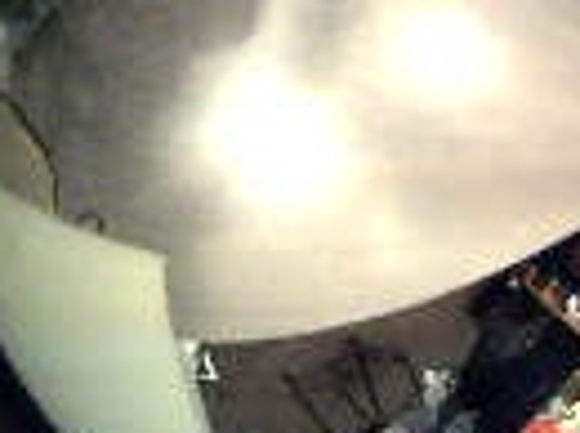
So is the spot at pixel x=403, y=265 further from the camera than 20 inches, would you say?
no
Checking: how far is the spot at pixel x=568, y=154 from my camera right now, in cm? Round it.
25 centimeters
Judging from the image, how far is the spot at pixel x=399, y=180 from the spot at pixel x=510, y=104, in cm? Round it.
10 centimeters
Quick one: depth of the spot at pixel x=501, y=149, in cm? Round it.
22 centimeters
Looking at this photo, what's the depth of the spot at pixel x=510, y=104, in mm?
195 millimeters
